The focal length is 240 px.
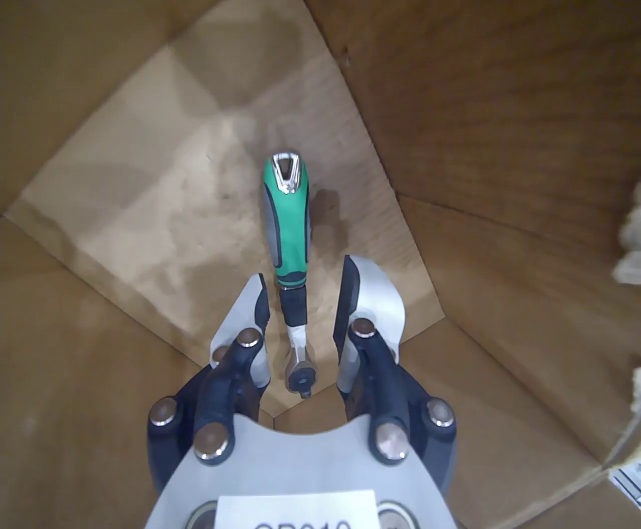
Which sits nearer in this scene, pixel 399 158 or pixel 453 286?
pixel 399 158

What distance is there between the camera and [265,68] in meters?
0.135

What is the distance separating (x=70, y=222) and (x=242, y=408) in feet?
0.590

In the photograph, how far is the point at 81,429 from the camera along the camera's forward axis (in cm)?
12.4

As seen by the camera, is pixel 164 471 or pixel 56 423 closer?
pixel 164 471

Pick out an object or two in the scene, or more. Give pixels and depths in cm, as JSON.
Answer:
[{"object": "green-handled ratchet", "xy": [288, 226], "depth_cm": 14.7}]

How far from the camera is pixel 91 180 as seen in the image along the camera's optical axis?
5.91 inches

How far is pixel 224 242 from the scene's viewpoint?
183 millimetres

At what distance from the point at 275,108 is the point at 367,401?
0.163 metres

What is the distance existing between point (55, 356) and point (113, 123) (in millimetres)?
141

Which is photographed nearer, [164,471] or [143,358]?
[164,471]

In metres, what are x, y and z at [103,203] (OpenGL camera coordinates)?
(-0.136, 0.044, -0.157)

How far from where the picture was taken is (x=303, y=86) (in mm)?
143

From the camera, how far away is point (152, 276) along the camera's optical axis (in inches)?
7.23

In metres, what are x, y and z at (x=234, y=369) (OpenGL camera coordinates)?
(-0.024, -0.032, -0.078)

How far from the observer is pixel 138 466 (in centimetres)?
13.9

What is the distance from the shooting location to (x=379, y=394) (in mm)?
69

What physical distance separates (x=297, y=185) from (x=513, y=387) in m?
0.223
